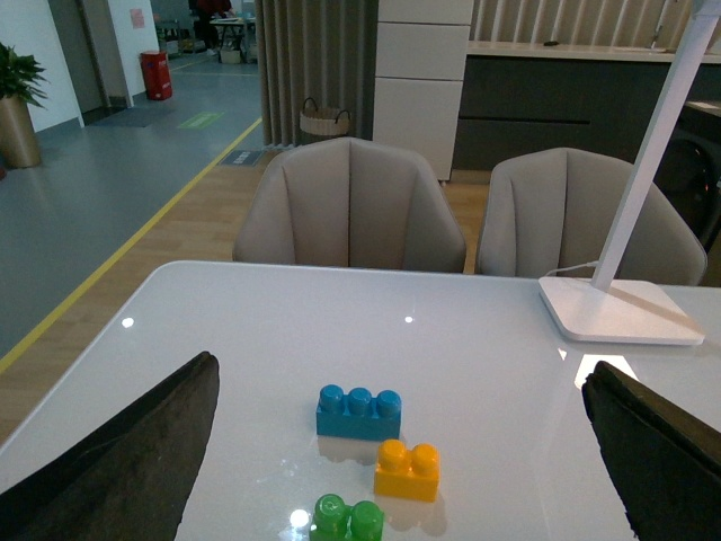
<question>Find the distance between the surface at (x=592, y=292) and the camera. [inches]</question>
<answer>The camera is 31.0 inches from the surface at (x=592, y=292).</answer>
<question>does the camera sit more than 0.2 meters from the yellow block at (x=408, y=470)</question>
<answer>yes</answer>
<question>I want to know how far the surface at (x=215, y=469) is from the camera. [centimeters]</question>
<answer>48.5 centimeters, roughly.</answer>
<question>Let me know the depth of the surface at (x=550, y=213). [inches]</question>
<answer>It's 37.6 inches away.</answer>
